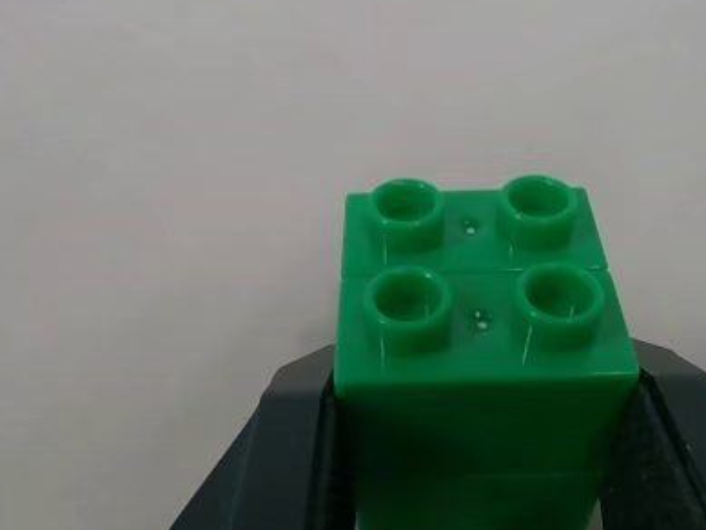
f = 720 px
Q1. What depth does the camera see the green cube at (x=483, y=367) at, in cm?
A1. 7.7 centimetres

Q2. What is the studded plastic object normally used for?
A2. building things in play

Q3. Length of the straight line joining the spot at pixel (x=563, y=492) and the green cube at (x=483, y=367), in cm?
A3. 2.7 centimetres

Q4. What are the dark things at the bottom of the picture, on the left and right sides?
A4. gripper fingers

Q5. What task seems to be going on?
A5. The gripper seems to be holding or grasping some green toy bricks.

